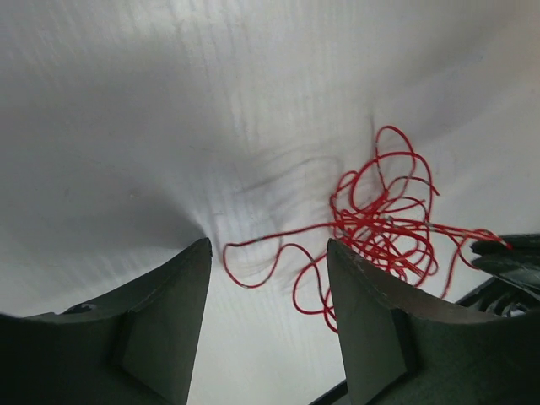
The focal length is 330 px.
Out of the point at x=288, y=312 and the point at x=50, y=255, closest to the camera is the point at x=50, y=255.
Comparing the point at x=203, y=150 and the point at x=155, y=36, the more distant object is the point at x=203, y=150.
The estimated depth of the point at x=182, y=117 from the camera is 11 cm.
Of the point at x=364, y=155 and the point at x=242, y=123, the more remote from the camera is the point at x=364, y=155.
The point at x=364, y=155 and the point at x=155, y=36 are 11 cm apart.
